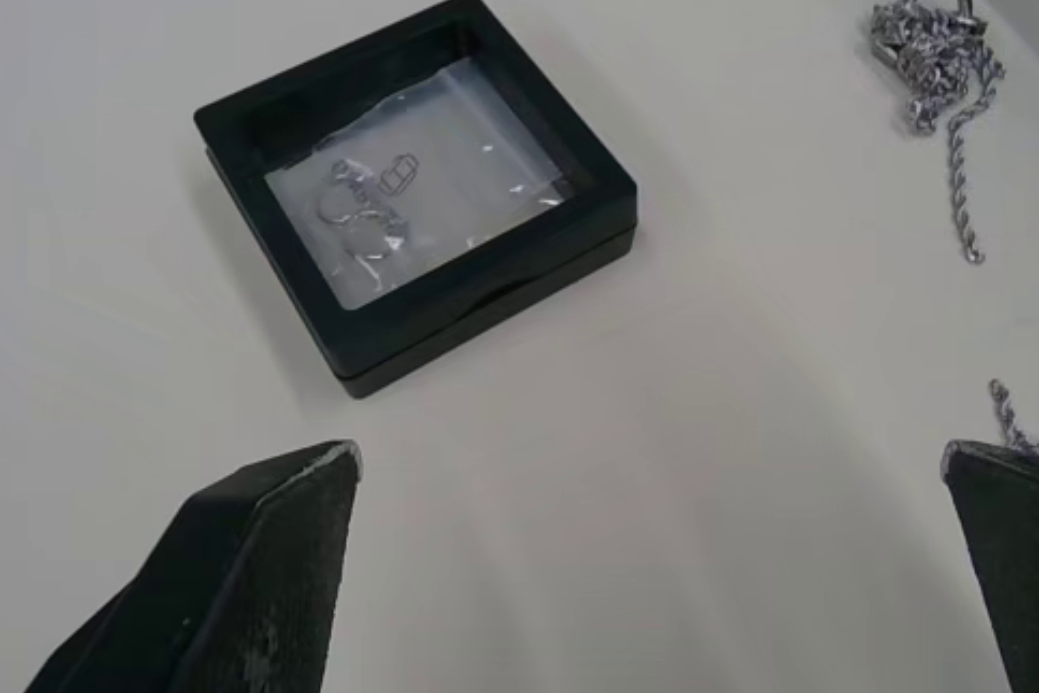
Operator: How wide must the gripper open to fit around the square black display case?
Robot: 0.071 metres
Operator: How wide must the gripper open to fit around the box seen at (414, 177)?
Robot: 0.071 metres
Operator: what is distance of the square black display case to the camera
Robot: 0.187 metres
